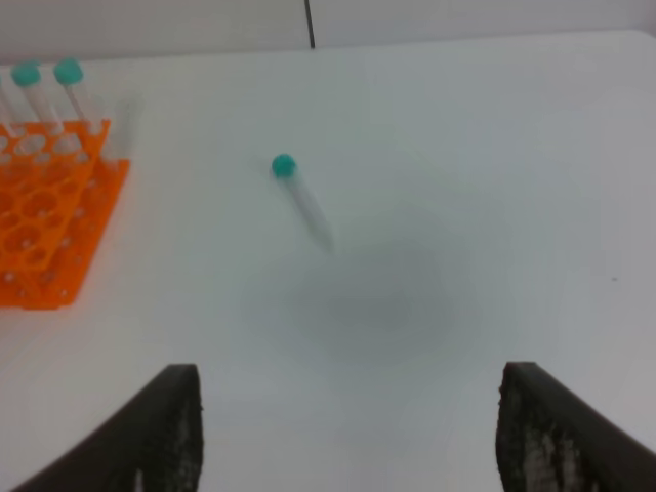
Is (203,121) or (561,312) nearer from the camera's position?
(561,312)

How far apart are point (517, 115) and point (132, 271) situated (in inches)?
14.80

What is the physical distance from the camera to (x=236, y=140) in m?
0.601

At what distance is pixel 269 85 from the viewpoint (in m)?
0.655

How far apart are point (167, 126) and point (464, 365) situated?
1.237ft

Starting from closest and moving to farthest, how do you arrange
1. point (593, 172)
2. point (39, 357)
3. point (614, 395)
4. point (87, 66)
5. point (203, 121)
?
point (614, 395) → point (39, 357) → point (593, 172) → point (203, 121) → point (87, 66)

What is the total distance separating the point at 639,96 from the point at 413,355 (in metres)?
0.357

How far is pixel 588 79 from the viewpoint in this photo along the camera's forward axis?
0.620m

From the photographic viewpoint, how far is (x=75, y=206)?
490mm

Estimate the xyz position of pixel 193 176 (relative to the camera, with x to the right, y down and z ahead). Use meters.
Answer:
(-0.126, -0.064, 0.573)

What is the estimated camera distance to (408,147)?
577 mm

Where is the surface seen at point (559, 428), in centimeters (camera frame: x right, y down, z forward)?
(3.3, 2.7, 9.2)

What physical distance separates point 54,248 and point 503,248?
33.9cm

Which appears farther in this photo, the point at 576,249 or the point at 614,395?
the point at 576,249

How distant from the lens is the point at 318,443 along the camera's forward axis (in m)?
0.403

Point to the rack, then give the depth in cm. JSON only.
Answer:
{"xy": [46, 231], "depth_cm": 47.2}

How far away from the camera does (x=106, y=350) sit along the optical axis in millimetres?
461

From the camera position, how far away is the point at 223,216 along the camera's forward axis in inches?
21.18
